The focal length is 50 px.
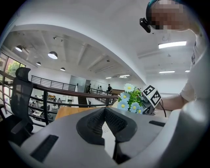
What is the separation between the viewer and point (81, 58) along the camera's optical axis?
4426 mm

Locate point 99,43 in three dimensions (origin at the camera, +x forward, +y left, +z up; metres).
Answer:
(1.021, 0.110, 0.969)

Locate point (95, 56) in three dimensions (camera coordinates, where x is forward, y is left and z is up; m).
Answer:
(4.016, 0.828, 2.357)

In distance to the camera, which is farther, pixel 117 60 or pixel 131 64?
pixel 131 64

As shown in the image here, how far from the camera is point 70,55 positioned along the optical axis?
4013 mm

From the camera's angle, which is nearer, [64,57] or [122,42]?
[122,42]

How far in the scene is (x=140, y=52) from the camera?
93.66 inches

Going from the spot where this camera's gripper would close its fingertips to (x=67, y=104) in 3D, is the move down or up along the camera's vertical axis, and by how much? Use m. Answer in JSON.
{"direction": "down", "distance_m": 0.320}

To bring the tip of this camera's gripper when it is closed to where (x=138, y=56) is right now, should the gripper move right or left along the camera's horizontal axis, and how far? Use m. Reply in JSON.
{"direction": "right", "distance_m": 2.235}

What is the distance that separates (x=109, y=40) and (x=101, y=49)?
0.456 m

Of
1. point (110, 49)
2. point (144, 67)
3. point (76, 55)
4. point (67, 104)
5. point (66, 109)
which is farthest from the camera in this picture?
point (76, 55)

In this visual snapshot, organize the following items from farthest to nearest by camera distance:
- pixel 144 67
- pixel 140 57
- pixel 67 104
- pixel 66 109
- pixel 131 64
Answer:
1. pixel 144 67
2. pixel 140 57
3. pixel 131 64
4. pixel 67 104
5. pixel 66 109

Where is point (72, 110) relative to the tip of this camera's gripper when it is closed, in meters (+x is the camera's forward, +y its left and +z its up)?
(0.466, 0.461, -0.336)

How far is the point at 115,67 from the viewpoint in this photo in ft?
16.176

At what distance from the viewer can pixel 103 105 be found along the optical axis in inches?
43.53

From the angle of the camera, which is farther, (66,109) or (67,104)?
(67,104)

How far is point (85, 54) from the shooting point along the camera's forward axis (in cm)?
381.2

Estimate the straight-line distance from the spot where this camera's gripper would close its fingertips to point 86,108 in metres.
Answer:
0.789

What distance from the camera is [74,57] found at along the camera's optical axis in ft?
14.491

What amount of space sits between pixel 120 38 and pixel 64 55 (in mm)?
5270

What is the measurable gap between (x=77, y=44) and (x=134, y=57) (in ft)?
12.912

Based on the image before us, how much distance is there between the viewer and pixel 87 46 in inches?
116.46

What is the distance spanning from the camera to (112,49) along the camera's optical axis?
4.138 feet

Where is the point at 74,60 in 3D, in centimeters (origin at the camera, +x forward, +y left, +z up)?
(497.4, 350.5, 262.2)

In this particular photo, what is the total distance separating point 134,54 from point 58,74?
7814 millimetres

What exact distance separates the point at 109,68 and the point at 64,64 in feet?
18.556

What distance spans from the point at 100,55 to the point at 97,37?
120.21 inches
